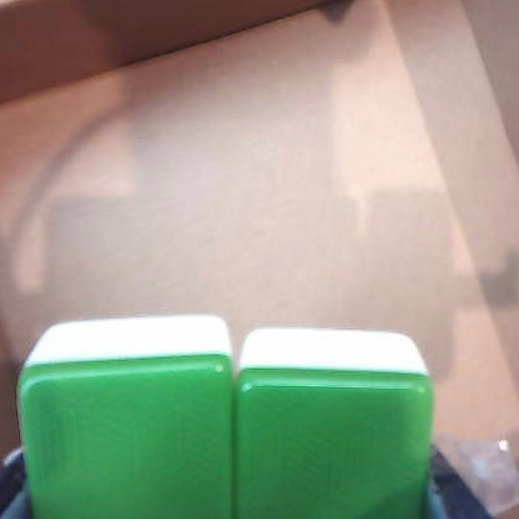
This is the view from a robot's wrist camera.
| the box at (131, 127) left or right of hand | left |
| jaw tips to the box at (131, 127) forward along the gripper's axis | 12.5 centimeters |
